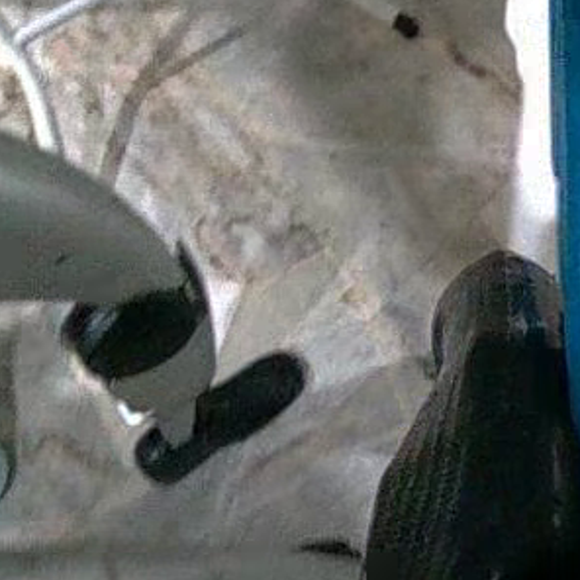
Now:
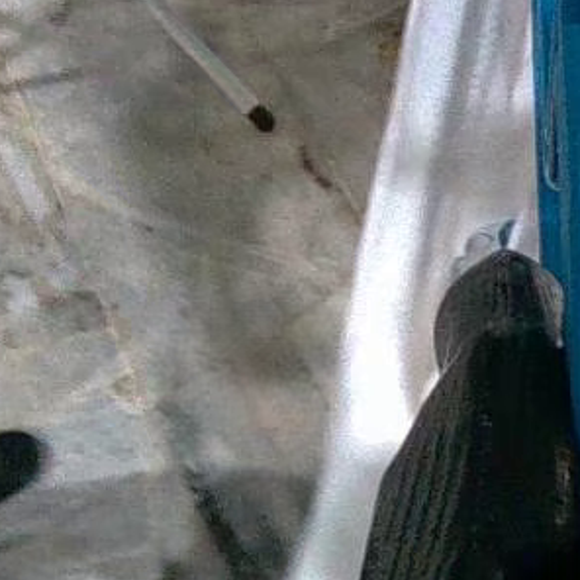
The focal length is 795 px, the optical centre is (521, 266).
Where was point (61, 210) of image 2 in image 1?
[260, 157]
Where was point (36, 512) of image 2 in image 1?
[311, 413]
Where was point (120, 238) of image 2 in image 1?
[313, 169]
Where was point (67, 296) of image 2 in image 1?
[285, 231]
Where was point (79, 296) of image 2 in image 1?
[294, 228]
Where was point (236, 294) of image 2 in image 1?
[423, 197]
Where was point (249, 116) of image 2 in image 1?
[394, 27]
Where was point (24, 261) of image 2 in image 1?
[243, 208]
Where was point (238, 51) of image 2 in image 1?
out of view
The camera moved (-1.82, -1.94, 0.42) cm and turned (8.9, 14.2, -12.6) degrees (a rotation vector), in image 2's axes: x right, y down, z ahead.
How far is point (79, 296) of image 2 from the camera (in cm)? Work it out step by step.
In image 1: (294, 228)
Lens distortion: small
Without the rotation = (294, 228) rotated by (-8.9, -14.2, 12.6) degrees = (63, 277)
Shift in y = 277 - 296 = -19 px
Pixels from centre = 277 - 266 = 11 px
Depth = (focal length * move down - pixels from centre * move ahead) / shift = (795 * (-1.94) - 11 * 0.42) / (-19) = (-1542.3 - 4.62) / (-19) = -1546.92 / (-19) = 81.4 cm
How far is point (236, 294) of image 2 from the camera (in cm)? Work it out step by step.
In image 1: (423, 197)
Lens distortion: small
Without the rotation = (423, 197) rotated by (-8.9, -14.2, 12.6) degrees = (219, 276)
Shift in y = 276 - 294 = -18 px
Pixels from centre = 276 - 266 = 10 px
Depth = (focal length * move down - pixels from centre * move ahead) / shift = (795 * (-1.94) - 10 * 0.42) / (-18) = (-1542.3 - 4.2) / (-18) = -1546.5 / (-18) = 85.9 cm
